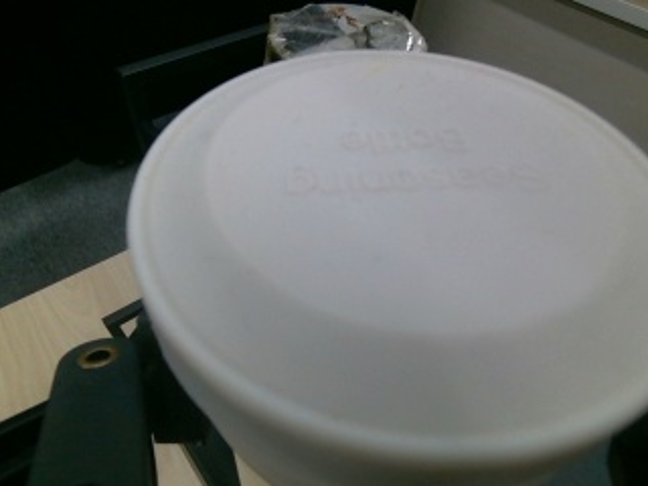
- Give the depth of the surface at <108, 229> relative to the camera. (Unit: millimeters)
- 1404 mm
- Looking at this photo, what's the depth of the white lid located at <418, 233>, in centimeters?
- 6.9 cm
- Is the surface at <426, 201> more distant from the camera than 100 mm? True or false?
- false
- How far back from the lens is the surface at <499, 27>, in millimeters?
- 1445 mm
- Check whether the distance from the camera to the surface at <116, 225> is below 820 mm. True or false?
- false
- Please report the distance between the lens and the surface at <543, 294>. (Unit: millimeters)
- 63 mm
